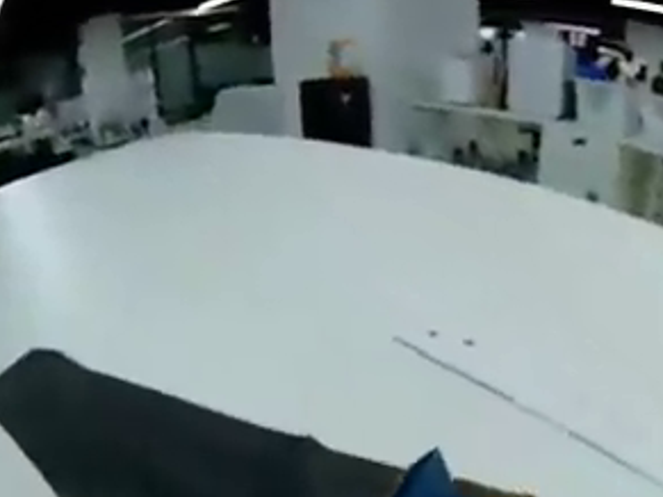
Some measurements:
distance from camera to point 317,324? Roughly is fine. Use a full sentence.
Answer: The estimated depth of point 317,324 from the camera is 0.44m.
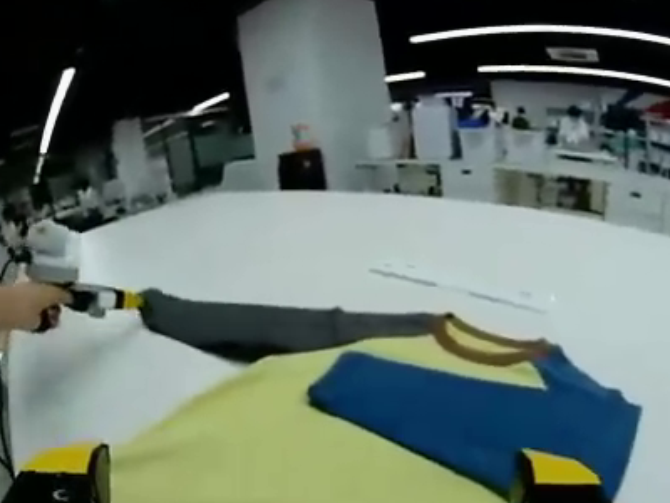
distance from camera to point 273,202? Roughly is fine. Use a full sentence.
Answer: The estimated depth of point 273,202 from the camera is 1.32m.
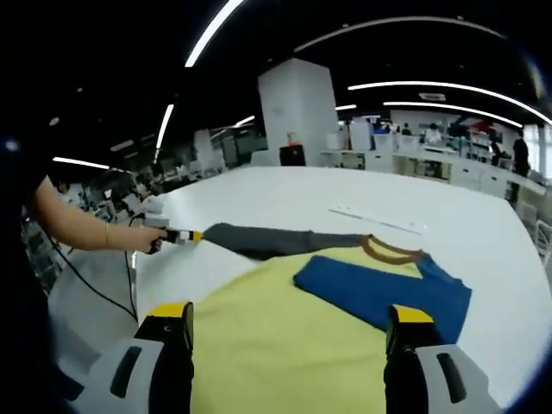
distance from camera to point 247,304? Roughly is fine. Use a full sentence.
Answer: The estimated depth of point 247,304 from the camera is 0.26m.
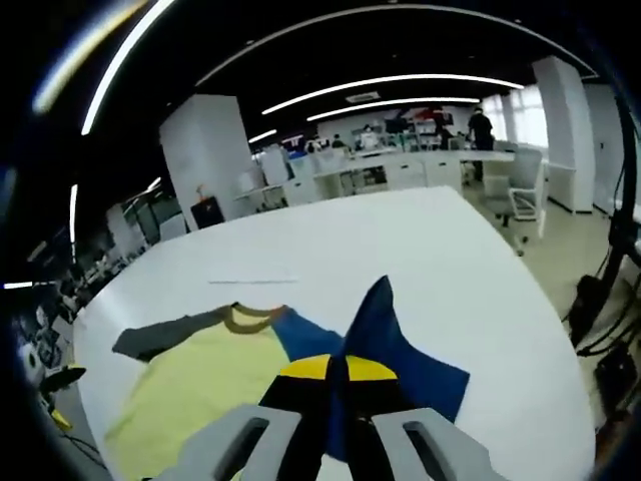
distance from camera to point 398,294? Roughly is fine. Use a full sentence.
Answer: The estimated depth of point 398,294 from the camera is 0.32m.
